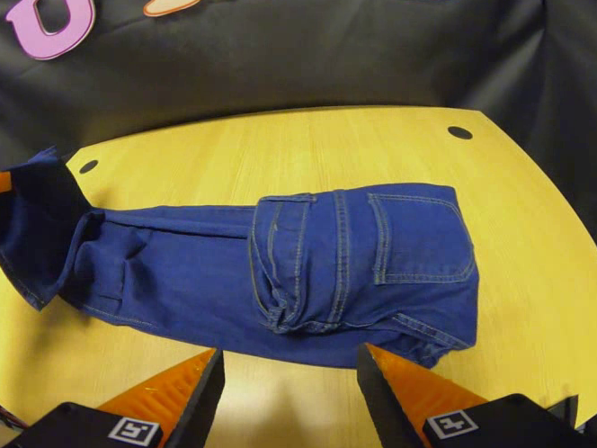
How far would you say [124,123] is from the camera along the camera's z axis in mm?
626

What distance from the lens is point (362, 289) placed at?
0.248 meters

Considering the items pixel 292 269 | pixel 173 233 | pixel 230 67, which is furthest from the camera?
pixel 230 67

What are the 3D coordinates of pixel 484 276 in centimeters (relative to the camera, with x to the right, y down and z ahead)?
(22.9, 7.0, 29.6)

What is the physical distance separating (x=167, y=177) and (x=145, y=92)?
0.293 m

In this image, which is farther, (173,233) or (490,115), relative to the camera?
(490,115)

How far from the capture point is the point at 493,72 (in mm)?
522

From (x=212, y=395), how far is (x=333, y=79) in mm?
672

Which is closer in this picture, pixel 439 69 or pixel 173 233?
pixel 173 233

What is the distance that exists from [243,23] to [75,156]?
0.659 meters

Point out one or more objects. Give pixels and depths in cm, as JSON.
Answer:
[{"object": "jeans", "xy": [269, 273], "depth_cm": 26.5}, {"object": "waist", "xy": [404, 255], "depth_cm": 25.8}]

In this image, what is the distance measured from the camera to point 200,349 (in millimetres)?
267

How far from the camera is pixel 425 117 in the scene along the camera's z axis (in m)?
0.591

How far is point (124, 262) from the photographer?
1.061 ft

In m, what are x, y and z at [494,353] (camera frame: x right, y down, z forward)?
(0.211, 0.153, 0.225)

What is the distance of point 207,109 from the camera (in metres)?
0.630

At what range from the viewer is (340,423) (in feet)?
0.662

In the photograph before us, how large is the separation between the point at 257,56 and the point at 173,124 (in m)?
0.300
